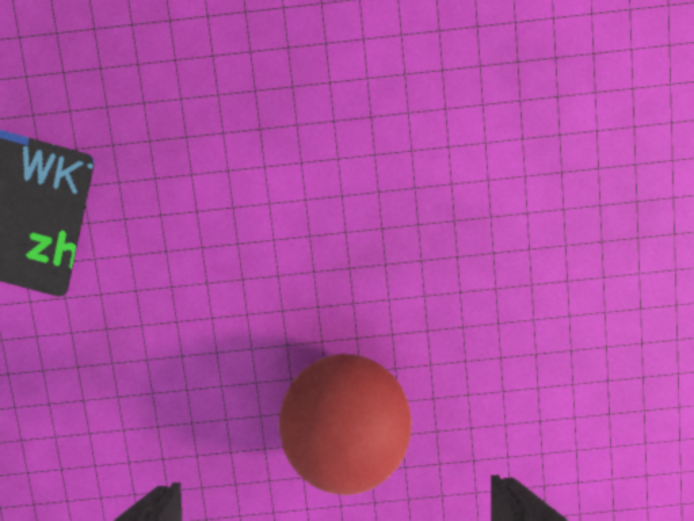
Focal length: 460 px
Is the separation between the spot at pixel (296, 433) and the camera under 31cm? Write 1 for yes and 0 for no. 1
Guess how far the ball @ (344, 423) is from the lens. In cm, please. No need to be exact. 13cm
Distance of the spot at pixel (252, 436) from the lens? In cm, please. No need to be exact. 18cm
What distance separates the spot at pixel (628, 38) from the camera? In cm, please. No need to be exact. 16cm
